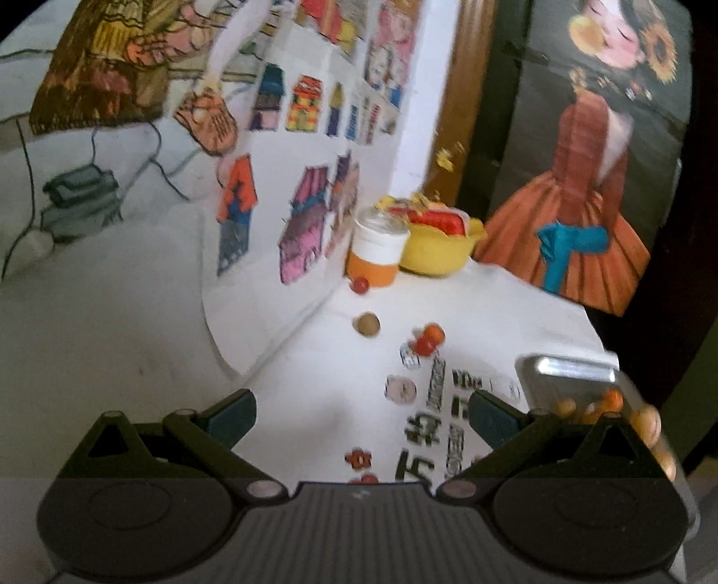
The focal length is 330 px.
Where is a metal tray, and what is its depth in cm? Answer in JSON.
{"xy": [570, 373], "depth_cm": 40.1}
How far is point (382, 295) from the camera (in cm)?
50.4
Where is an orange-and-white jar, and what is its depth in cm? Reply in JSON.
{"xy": [377, 251], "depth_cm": 48.1}
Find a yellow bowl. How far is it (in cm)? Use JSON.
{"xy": [437, 249], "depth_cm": 53.6}
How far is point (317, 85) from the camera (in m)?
0.23
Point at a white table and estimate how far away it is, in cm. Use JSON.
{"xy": [502, 309], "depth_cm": 54.5}
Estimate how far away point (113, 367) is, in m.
0.14
